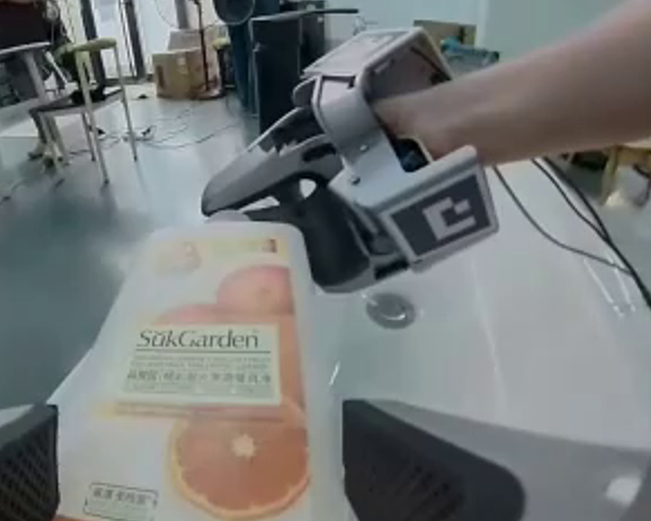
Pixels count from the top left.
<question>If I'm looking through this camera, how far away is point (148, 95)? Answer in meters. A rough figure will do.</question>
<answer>3.15</answer>
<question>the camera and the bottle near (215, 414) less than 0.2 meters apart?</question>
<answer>Yes.</answer>
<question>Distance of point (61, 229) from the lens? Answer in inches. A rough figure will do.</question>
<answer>42</answer>
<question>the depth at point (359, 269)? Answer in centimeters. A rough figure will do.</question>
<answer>22</answer>
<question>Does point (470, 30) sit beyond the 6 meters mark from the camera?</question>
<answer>No.</answer>
